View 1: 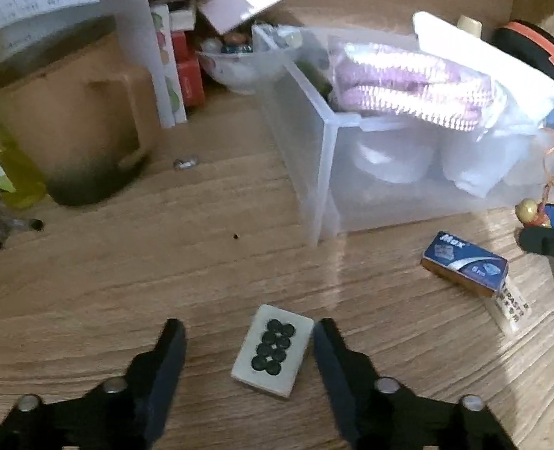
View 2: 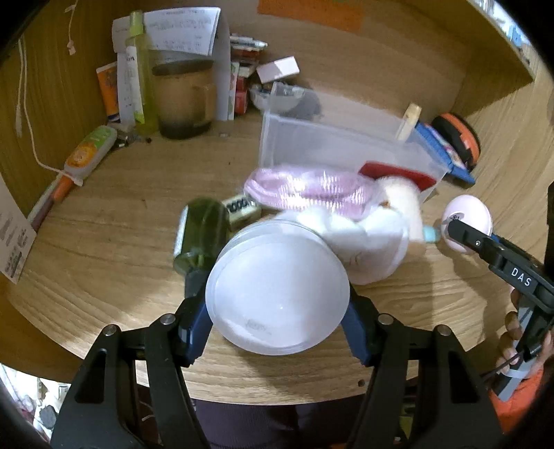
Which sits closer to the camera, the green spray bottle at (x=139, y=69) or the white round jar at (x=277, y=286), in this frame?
the white round jar

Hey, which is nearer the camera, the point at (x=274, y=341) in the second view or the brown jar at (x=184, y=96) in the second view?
the point at (x=274, y=341) in the second view

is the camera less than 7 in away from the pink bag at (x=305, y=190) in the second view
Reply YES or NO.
YES

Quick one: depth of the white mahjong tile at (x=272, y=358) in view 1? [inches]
approx. 4.2 in

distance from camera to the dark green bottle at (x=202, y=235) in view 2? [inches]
approx. 5.2 in

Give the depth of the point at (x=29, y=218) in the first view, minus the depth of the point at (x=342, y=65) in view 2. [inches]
-6.5 in

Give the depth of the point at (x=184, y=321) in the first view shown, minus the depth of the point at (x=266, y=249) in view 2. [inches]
2.1 in

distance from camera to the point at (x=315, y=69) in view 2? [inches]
approx. 13.8 in

